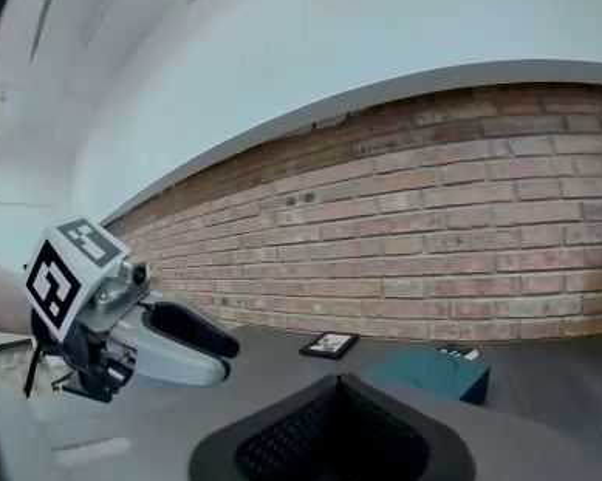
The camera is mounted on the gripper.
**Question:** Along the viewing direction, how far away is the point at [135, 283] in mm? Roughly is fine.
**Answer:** That's 211 mm.

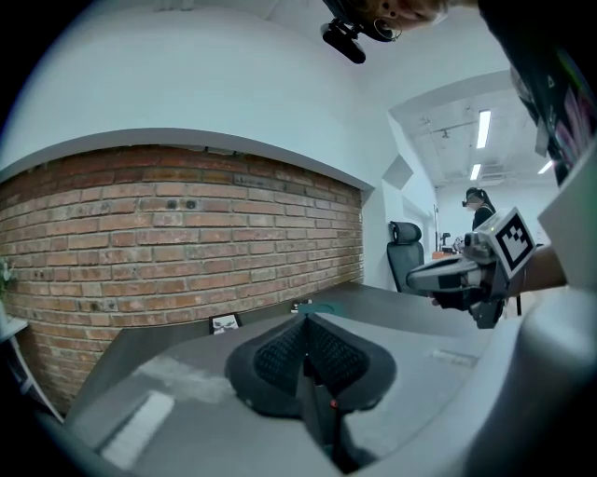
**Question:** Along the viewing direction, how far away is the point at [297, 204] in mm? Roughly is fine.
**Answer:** That's 686 mm.

